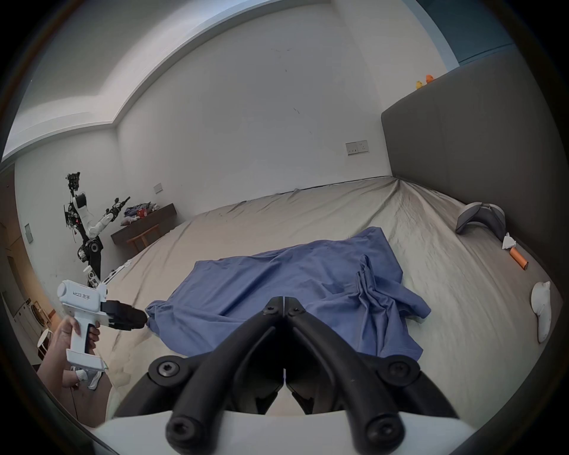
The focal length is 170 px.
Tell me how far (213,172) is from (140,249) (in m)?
1.152

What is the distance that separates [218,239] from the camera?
2.512 feet

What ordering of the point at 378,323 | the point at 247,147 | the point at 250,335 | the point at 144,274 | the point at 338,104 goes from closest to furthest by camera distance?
the point at 250,335, the point at 378,323, the point at 144,274, the point at 338,104, the point at 247,147

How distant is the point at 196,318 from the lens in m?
0.293

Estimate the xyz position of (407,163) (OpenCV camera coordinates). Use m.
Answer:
(0.745, -0.388, 0.798)

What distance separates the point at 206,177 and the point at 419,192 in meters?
1.685

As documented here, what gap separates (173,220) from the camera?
1752 millimetres

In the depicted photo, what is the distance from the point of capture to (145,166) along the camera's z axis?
5.123ft

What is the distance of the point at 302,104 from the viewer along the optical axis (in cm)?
107.5

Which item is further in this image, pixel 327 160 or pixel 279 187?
pixel 279 187

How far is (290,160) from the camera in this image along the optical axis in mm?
1285

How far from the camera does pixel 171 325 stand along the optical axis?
276mm

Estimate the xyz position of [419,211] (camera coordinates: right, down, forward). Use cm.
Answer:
(48.5, -6.0, 47.6)

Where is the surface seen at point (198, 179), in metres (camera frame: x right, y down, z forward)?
(-0.869, -0.487, 1.515)

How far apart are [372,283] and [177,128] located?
1988 mm

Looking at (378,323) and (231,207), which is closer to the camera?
(378,323)

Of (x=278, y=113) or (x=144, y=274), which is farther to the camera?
(x=278, y=113)

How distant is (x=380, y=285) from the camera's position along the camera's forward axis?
237 mm

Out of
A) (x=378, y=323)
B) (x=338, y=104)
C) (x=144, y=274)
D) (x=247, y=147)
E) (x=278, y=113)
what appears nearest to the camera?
(x=378, y=323)

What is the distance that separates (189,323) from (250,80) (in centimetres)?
162.6

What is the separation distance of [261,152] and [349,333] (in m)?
1.377

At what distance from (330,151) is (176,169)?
156.2cm

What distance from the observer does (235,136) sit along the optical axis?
1.275m
